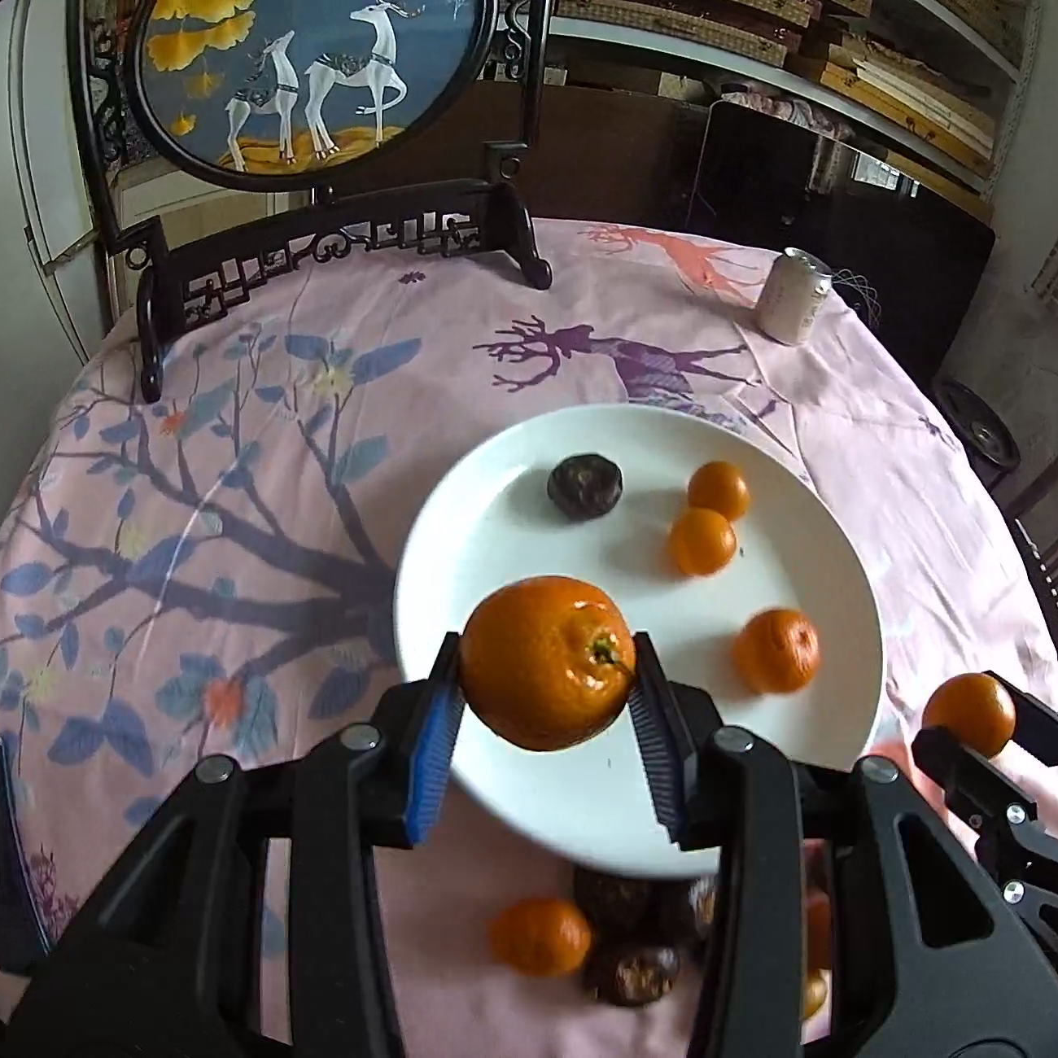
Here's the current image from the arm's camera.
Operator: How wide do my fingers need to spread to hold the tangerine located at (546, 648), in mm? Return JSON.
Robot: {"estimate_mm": 37}
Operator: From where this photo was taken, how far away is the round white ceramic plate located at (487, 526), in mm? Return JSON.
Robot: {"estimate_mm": 262}
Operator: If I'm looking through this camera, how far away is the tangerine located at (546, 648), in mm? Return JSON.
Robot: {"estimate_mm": 96}
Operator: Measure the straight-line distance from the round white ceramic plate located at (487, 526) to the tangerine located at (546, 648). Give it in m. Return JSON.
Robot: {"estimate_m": 0.170}
